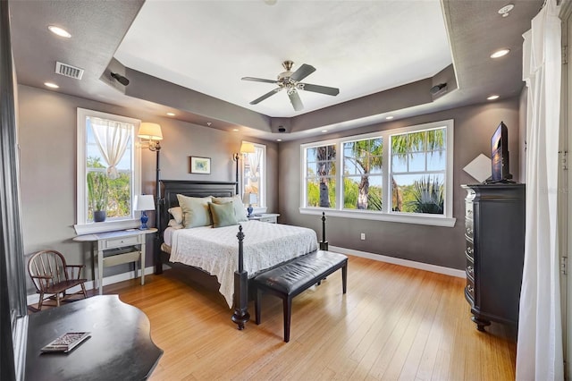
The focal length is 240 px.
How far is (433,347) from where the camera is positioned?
2076 millimetres

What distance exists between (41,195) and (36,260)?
787 mm

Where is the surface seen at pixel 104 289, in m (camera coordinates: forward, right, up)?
(3.23, -2.50, -1.36)

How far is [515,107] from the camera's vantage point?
319 centimetres

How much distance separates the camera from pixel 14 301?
1.10 m

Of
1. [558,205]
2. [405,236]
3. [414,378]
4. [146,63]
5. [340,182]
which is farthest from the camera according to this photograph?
[340,182]

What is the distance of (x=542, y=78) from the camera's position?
4.92 feet

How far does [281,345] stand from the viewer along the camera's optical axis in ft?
6.90

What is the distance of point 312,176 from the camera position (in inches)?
221

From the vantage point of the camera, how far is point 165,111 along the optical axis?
12.3 feet

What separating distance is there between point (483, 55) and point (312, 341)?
3.10 meters

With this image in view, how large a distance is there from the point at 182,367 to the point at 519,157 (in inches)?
177

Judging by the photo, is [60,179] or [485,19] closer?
[485,19]

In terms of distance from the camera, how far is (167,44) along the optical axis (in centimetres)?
255

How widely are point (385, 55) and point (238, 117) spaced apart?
2.72 meters

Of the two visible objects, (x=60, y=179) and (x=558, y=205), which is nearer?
(x=558, y=205)

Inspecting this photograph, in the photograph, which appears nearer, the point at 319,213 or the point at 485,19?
the point at 485,19

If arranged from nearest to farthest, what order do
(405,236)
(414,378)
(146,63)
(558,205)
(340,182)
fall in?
(558,205) → (414,378) → (146,63) → (405,236) → (340,182)

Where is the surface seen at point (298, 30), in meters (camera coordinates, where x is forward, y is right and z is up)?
(2.36, 0.13, 1.60)

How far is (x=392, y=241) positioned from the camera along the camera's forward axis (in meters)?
4.32

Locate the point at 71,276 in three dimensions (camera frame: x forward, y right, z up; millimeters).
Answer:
(3051, -2787, -1118)

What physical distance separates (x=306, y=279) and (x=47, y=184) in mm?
3404

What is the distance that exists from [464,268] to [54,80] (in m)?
5.95
